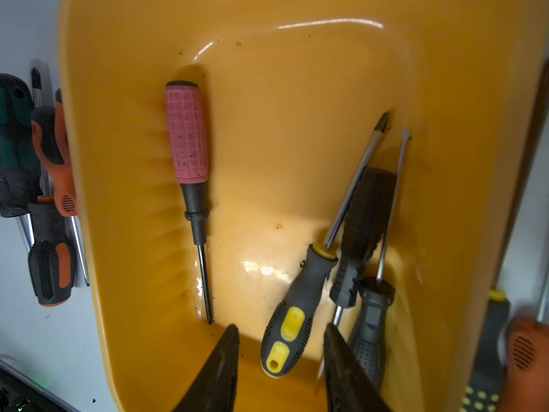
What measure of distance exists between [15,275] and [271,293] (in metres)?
0.332

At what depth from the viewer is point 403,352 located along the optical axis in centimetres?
11.2

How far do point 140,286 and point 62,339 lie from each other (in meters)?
0.236

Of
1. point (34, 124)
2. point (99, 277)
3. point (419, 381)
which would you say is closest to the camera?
point (419, 381)

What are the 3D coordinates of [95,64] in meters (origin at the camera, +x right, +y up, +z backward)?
(-0.077, 0.057, -0.100)

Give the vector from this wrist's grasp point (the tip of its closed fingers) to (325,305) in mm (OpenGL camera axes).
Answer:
(31, -10, -53)

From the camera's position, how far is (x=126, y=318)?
134 millimetres

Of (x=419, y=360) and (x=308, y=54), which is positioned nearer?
(x=419, y=360)

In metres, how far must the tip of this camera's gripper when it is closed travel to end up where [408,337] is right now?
0.064

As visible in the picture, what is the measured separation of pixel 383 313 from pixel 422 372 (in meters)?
0.033

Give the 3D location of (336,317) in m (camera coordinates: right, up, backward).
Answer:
(0.038, -0.064, -0.142)

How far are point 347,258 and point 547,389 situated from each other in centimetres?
10.6

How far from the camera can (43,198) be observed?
0.658 feet

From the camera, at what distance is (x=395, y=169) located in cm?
12.0

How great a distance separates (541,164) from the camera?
102mm

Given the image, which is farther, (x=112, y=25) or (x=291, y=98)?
(x=291, y=98)

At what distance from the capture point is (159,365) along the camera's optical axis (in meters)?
0.154

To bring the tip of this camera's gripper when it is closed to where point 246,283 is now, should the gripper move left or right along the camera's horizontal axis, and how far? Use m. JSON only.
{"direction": "left", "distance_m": 0.022}

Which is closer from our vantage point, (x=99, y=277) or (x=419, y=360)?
(x=419, y=360)

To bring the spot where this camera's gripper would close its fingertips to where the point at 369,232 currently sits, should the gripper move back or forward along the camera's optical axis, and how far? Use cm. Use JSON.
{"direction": "forward", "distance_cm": 2.2}

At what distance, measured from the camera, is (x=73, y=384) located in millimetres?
285

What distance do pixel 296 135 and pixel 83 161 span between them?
0.104 m

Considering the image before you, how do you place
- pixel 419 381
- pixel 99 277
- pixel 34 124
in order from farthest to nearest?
1. pixel 34 124
2. pixel 99 277
3. pixel 419 381

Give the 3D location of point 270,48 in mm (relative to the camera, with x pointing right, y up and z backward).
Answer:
(-2, 82, -128)

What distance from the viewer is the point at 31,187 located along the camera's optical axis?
0.200 meters

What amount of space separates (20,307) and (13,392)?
126mm

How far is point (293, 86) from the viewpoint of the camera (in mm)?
128
